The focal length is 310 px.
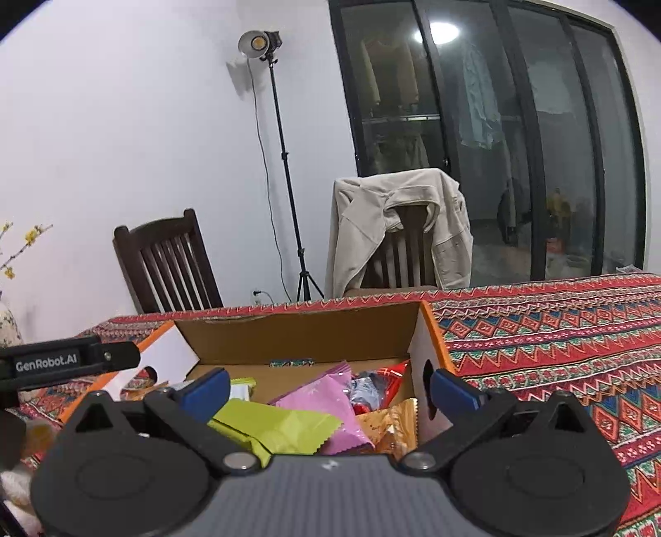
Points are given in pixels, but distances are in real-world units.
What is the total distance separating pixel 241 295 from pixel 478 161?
1835 millimetres

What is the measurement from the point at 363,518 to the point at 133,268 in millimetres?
904

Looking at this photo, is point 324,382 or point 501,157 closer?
point 324,382

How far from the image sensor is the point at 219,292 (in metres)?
1.125

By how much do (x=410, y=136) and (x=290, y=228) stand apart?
0.968 m

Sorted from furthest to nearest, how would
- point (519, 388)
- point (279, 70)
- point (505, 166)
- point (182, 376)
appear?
point (505, 166) > point (279, 70) > point (182, 376) > point (519, 388)

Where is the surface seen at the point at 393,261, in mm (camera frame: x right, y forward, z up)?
(234, 1182, 143)

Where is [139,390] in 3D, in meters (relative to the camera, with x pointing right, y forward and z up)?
(-0.214, 0.280, -0.101)

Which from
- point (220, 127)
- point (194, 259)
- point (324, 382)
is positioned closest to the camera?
point (324, 382)

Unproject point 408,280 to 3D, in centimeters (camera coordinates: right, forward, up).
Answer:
(29.9, 119.4, 7.0)

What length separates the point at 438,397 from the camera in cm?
11.5

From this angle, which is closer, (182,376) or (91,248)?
(182,376)

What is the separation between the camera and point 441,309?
0.451 metres

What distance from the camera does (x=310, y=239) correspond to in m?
1.737

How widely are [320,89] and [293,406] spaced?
1.815 metres

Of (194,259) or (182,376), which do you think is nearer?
(182,376)

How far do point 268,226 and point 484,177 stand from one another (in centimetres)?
154.5

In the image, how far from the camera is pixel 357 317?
33.7 cm

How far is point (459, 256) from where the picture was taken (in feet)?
3.524

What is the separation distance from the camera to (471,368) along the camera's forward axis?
0.304 metres

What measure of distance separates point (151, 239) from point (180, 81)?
0.744 metres

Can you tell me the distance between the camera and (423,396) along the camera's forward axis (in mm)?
252

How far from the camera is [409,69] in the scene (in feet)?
4.974
